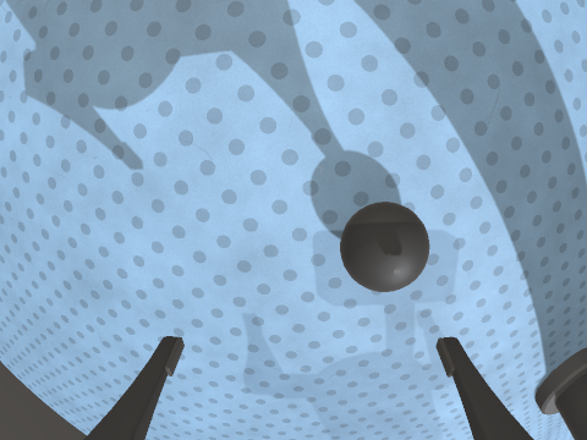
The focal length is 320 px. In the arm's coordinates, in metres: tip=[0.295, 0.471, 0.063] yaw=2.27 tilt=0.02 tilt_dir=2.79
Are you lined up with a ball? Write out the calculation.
Ball: pixel (384, 247)
Where the gripper would land: (307, 249)
Error right in the picture: about 0.029 m
Error up in the picture: about 0.021 m
Picture right, in the arm's axes = (cos(yaw), sin(yaw)) = (cos(2.27), sin(2.27)) = (-0.644, 0.765)
Picture up, in the arm's axes = (-sin(yaw), cos(yaw)) = (-0.765, -0.644)
Move = error right * picture right + error up * picture up = 0.029 * (-0.644, 0.765) + 0.021 * (-0.765, -0.644) = (-0.035, 0.009) m
Target = tip + move = (0.295, 0.471) + (-0.035, 0.009) = (0.260, 0.480) m
Distance to move = sqrt((-0.035)^2 + 0.009^2) = 0.036 m
Lined up (within 0.02 m)? 0.036 >= 0.02, so no
